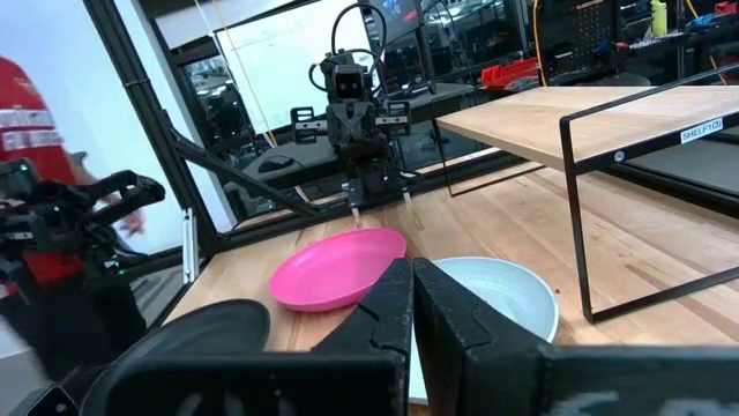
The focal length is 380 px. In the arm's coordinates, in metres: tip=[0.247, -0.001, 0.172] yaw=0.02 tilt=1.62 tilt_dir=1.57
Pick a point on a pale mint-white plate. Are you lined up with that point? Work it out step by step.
Pale mint-white plate: pixel (506, 284)
Where the gripper would land, going straight down: below the image
Error right in the image: about 0.080 m
Error up in the image: about 0.243 m
Image right, in the arm's axes = (cos(yaw), sin(yaw)) = (cos(0.02), sin(0.02)) = (1.000, 0.020)
Image up, in the arm's axes = (-sin(yaw), cos(yaw)) = (-0.020, 1.000)
Move = error right * image right + error up * image up = 0.080 * (1.000, 0.020) + 0.243 * (-0.020, 1.000) = (0.075, 0.245) m
Goal = tip + move = (0.247, -0.001) + (0.075, 0.245) = (0.322, 0.244) m
Length of the move = sqrt(0.075^2 + 0.245^2) = 0.256 m
Lined up (within 0.02 m)? 0.256 >= 0.02, so no
